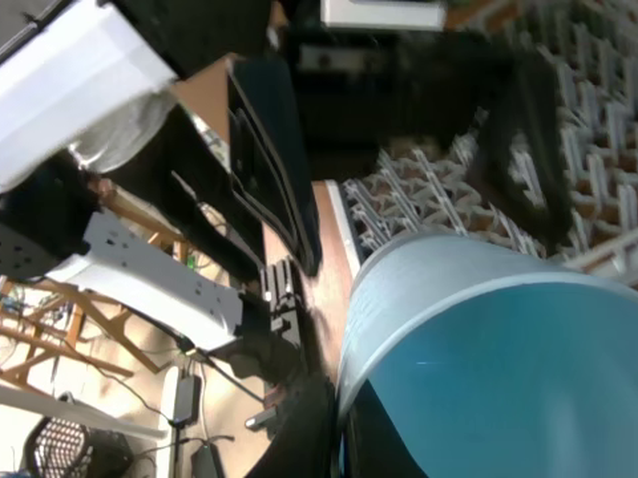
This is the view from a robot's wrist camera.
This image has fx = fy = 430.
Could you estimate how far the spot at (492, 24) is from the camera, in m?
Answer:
The depth is 0.688 m.
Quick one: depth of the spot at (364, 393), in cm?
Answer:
It's about 8.0 cm away.
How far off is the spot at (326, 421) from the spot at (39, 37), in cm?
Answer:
Somewhere around 27.0 cm.
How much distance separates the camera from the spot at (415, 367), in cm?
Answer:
About 13.6 cm.
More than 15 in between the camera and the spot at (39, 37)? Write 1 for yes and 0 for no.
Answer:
0
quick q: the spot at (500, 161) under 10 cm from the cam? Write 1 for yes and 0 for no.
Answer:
0
